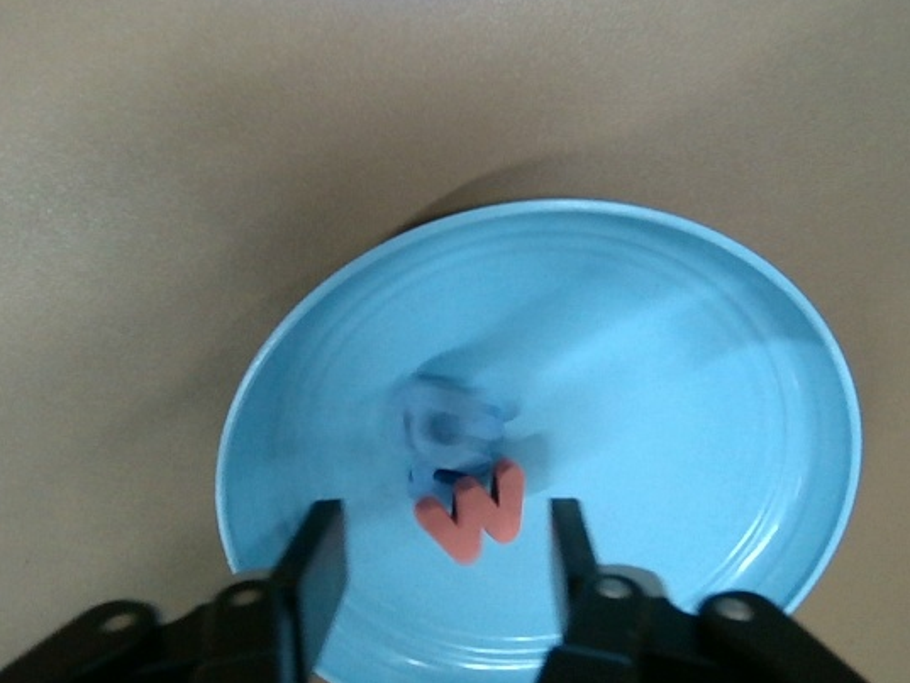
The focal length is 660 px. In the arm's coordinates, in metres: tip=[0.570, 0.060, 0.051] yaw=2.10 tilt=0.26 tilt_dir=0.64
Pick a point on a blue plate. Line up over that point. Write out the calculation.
Blue plate: pixel (673, 380)
Spot straight below the gripper: (449, 426)
Error right in the picture: about 0.072 m
Error up in the picture: about 0.010 m
Picture right, in the arm's axes = (cos(yaw), sin(yaw)) = (cos(2.10), sin(2.10)) = (-0.505, 0.863)
Picture up, in the arm's axes = (-sin(yaw), cos(yaw)) = (-0.863, -0.505)
Move = error right * picture right + error up * picture up = 0.072 * (-0.505, 0.863) + 0.010 * (-0.863, -0.505) = (-0.045, 0.057) m
New position = tip + move = (0.570, 0.060) + (-0.045, 0.057) = (0.525, 0.117) m
Length of the move = sqrt((-0.045)^2 + 0.057^2) = 0.073 m
Lined up to begin with (within 0.02 m)? 0.073 >= 0.02, so no
